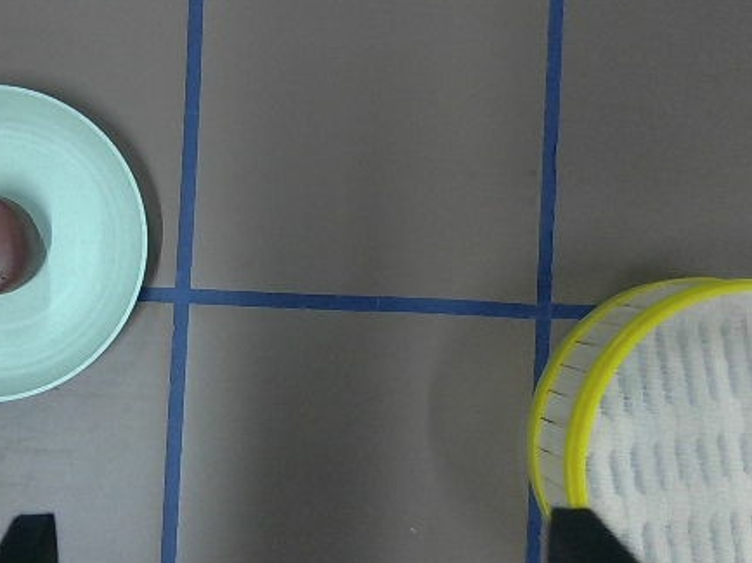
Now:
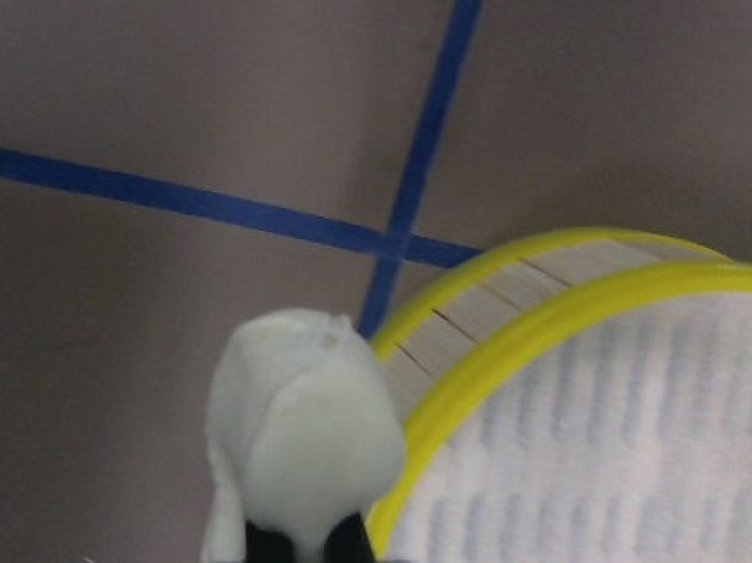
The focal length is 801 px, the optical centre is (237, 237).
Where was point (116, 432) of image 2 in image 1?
[411, 447]
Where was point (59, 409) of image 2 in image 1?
[377, 437]
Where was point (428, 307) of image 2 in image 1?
[573, 340]
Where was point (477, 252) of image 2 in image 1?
[593, 307]
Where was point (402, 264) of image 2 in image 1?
[551, 321]
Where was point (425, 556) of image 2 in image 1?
[613, 489]
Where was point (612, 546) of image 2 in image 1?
[729, 469]
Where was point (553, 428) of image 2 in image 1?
[666, 397]
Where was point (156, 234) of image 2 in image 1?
[412, 328]
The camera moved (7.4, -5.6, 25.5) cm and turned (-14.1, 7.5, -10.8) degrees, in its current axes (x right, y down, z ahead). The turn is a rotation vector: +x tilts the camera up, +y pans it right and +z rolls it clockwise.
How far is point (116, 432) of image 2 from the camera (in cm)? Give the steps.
Same point in image 1: (411, 447)
Lens distortion: small
Without the rotation = (411, 447) rotated by (14.1, -7.5, 10.8) degrees = (278, 262)
Shift in y = 262 - 432 = -170 px
Pixels from centre = 262 - 237 = 25 px
Depth = (focal length · move down - pixels from centre · move ahead) / shift = (801 · (-5.6) - 25 · 25.5) / (-170) = (-4485.6 - 637.5) / (-170) = -5123.1 / (-170) = 30.1 cm
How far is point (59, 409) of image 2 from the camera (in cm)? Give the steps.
Same point in image 1: (377, 437)
Lens distortion: small
Without the rotation = (377, 437) rotated by (14.1, -7.5, 10.8) degrees = (248, 247)
Shift in x = 248 - 59 = 189 px
Pixels from centre = 248 - 237 = 11 px
Depth = (focal length · move right - pixels from centre · move ahead) / shift = (801 · 7.4 - 11 · 25.5) / 189 = (5927.4 - 280.5) / 189 = 5646.9 / 189 = 29.9 cm
